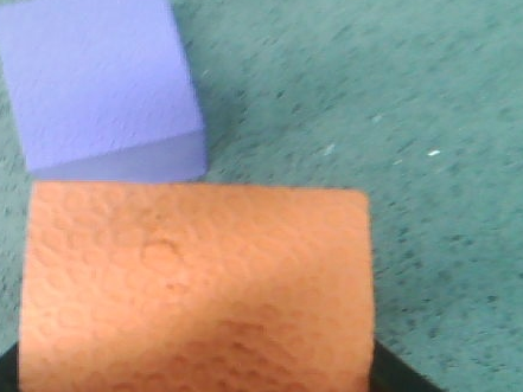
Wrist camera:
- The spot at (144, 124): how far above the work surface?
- The spot at (144, 124) is 6.0 cm above the work surface.
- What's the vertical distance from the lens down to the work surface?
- The lens's height over the work surface is 24.2 cm.
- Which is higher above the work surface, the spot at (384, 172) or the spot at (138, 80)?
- The one that's higher is the spot at (138, 80).
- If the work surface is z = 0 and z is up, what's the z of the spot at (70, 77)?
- The spot at (70, 77) is 5.9 cm above the work surface.
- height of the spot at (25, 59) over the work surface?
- The spot at (25, 59) is 5.9 cm above the work surface.
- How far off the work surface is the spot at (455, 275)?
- Measured up from the work surface, the spot at (455, 275) is at 0.0 cm.
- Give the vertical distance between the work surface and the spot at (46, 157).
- The spot at (46, 157) is 6.0 cm above the work surface.
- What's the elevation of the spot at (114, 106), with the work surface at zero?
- The spot at (114, 106) is 6.0 cm above the work surface.
